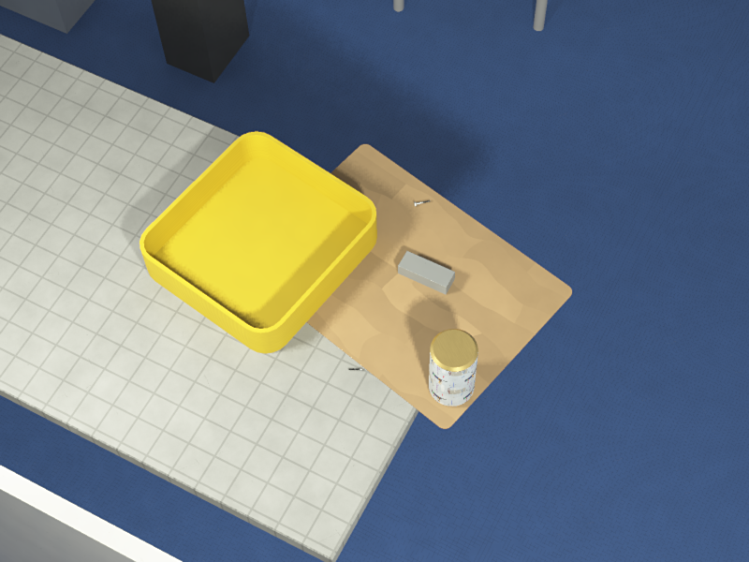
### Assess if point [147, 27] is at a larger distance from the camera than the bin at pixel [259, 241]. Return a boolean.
True

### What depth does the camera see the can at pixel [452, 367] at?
Its depth is about 1.74 m.

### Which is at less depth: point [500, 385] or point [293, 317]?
I'd say point [293, 317].

